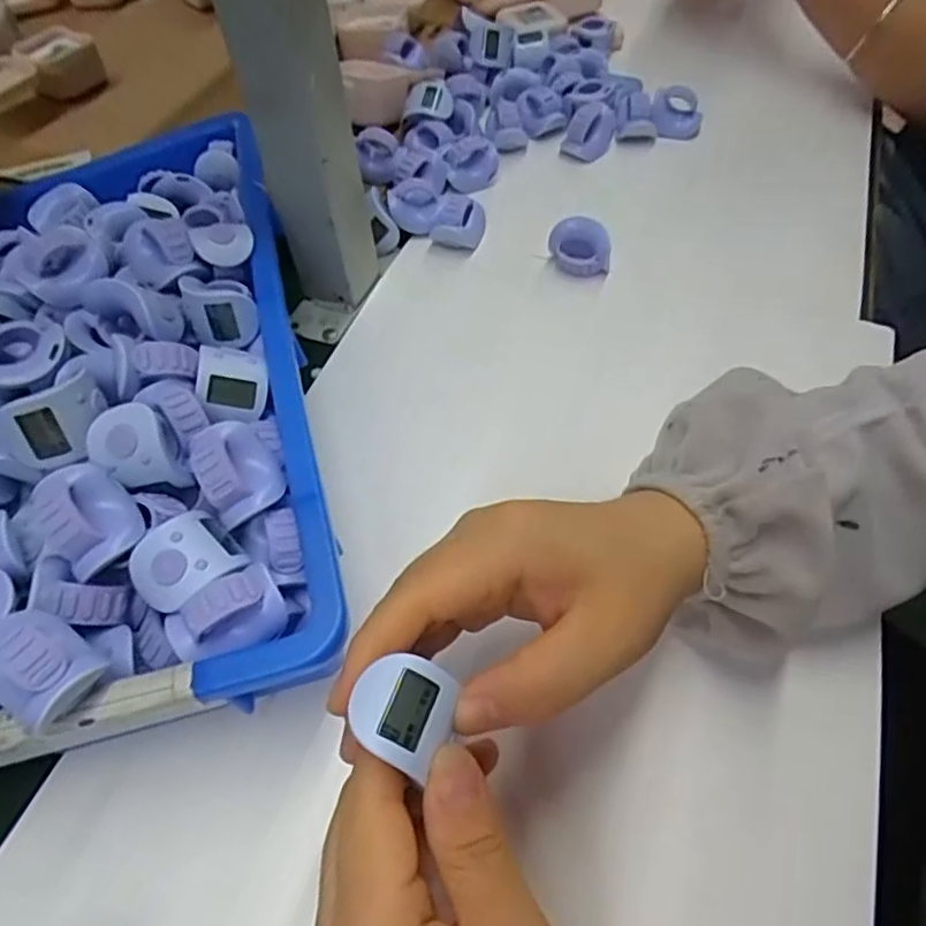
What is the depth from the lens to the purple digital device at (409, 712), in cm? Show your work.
Opposite edges: (429, 660), (379, 759)
Physical size across the view ≈ 3.3 cm
Size in the image = sqrt((429 - 379)^2 + (759 - 660)^2) = 111 px
Focal length ≈ 690 px
Depth = focal length * physical size / size in the image = 690 * 3.3 / 111 = 20.5 cm
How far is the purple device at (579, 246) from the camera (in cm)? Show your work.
Opposite edges: (547, 246), (611, 246)
Physical size across the view ≈ 4.0 cm
Size in the image = 611 - 547 = 64 px
Depth = focal length * physical size / size in the image = 690 * 4.0 / 64 = 43.1 cm
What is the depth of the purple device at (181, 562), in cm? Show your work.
Opposite edges: (140, 596), (229, 536)
Physical size across the view ≈ 4.1 cm
Size in the image = sqrt((229 - 140)^2 + (596 - 536)^2) = 107 px
Depth = focal length * physical size / size in the image = 690 * 4.1 / 107 = 26.4 cm
